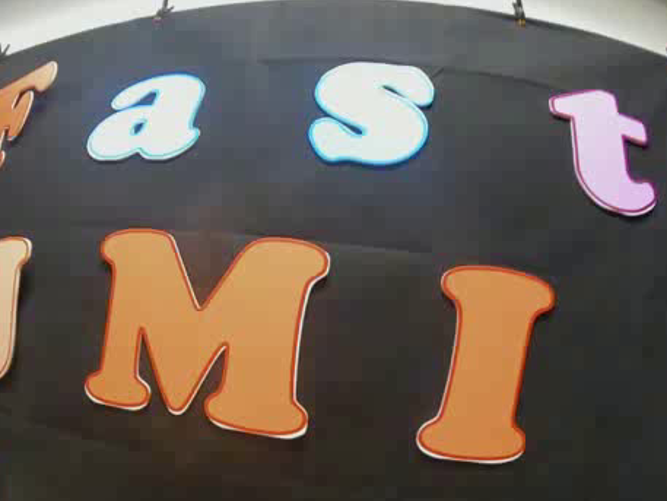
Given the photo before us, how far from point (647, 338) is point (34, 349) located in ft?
3.21

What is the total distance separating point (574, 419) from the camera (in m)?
0.55

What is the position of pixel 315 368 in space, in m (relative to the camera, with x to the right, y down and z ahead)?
(-0.023, 0.177, 0.605)

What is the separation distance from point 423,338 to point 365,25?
0.66 meters

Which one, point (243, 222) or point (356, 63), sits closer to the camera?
point (243, 222)

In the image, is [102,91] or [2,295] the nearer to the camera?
[2,295]

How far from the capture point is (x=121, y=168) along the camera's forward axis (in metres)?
0.76

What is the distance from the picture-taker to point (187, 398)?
0.61 metres

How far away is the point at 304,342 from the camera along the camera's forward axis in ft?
2.02

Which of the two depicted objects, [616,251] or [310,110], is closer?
[616,251]

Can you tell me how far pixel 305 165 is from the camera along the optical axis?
0.71 metres

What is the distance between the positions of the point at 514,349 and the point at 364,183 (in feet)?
1.11

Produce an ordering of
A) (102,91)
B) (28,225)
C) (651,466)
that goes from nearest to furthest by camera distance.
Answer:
1. (651,466)
2. (28,225)
3. (102,91)

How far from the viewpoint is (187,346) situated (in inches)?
24.85

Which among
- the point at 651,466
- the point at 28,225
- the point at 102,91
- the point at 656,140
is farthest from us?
the point at 102,91

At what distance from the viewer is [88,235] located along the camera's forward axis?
72.1cm

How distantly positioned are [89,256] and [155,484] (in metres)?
0.43

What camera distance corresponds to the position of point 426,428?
1.865ft

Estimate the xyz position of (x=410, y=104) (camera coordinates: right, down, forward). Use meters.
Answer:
(0.125, -0.276, 0.730)

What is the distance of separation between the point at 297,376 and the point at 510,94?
2.024 ft

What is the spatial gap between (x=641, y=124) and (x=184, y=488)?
3.351 ft

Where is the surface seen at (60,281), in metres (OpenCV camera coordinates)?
(-0.454, 0.033, 0.697)

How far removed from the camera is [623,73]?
715mm
